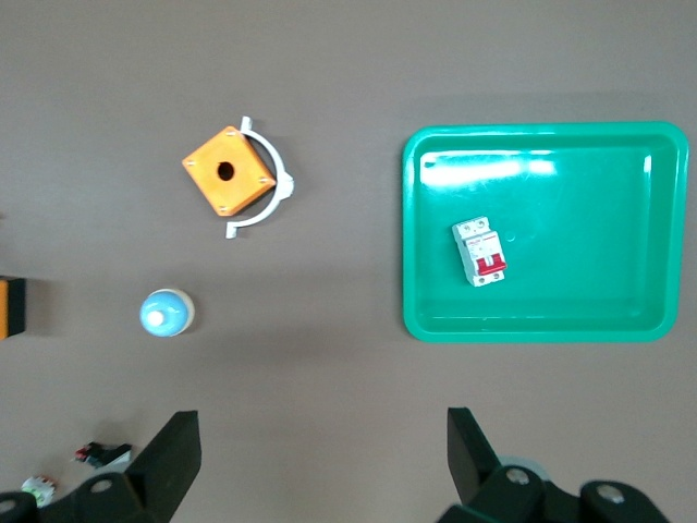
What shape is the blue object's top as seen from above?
Round
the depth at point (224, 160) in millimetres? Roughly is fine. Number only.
487
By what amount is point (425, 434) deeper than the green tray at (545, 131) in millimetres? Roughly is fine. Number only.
77
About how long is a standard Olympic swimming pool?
50 metres
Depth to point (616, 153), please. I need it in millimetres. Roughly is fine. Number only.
513
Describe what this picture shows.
Looking down past two black gripper fingers, a grey surface holds a green tray with a small white and red device in it, an orange block with a curved white bracket, a round blue object and a few partly visible items.
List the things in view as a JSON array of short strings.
["green tray", "white and red circuit breaker", "orange block with curved white bracket", "round blue object with pale base", "black and orange object at the left edge", "small black and red item", "small white item with green and red details", "black gripper fingers", "grey surface"]
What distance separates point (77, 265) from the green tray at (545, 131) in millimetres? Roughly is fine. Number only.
624
